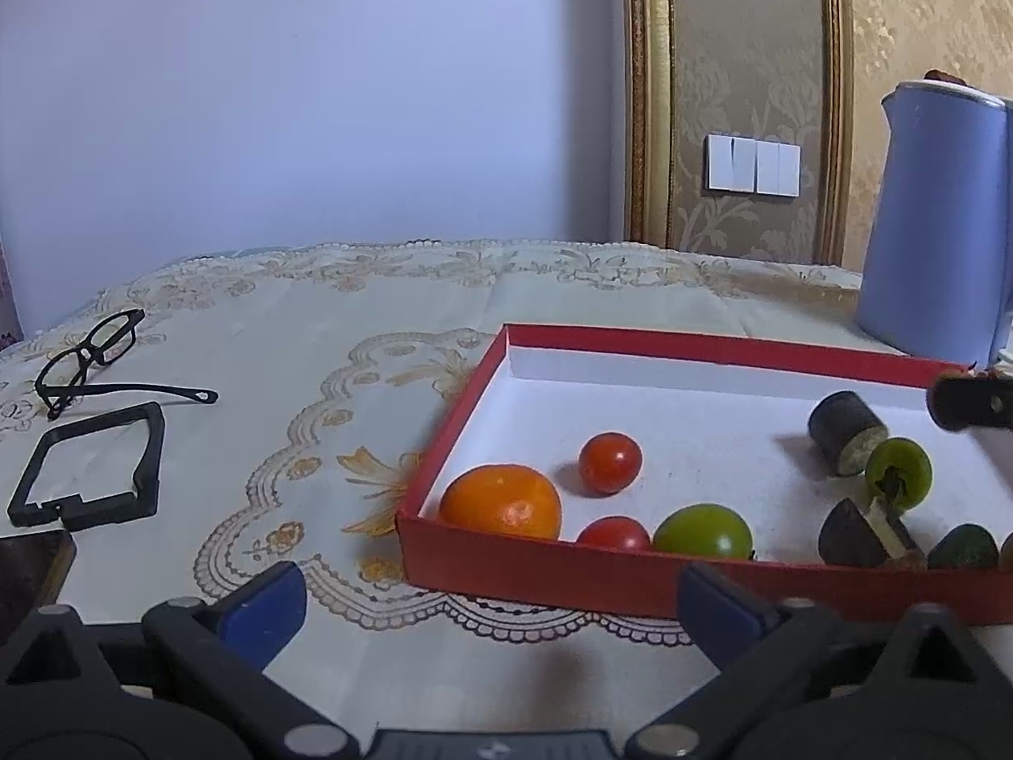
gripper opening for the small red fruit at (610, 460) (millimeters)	28
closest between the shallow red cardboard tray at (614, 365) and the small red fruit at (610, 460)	small red fruit
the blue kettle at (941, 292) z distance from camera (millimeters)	379
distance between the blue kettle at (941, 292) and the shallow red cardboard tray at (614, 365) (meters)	0.300
